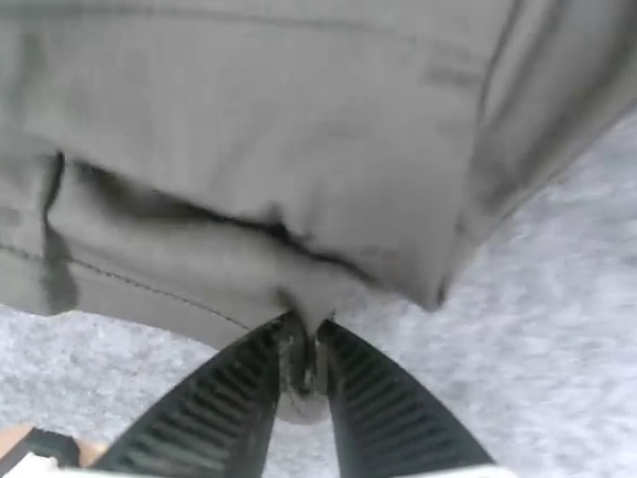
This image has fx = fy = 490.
### In this picture, how far from the camera is the olive shirt at (252, 145)?
Approximately 11.9 cm.

### In this picture, how far from the camera is the surface at (395, 290)?
Approximately 13.6 cm.

### In this picture, how far from the camera is the surface at (160, 325)?
Approximately 14.8 cm.

### In this picture, how far from the camera is the surface at (311, 356)?
Approximately 12.9 cm.

### In this picture, how far from the camera is the surface at (407, 340)?
Approximately 15.0 cm.

### In this picture, how far from the camera is the surface at (37, 178)?
Approximately 12.7 cm.

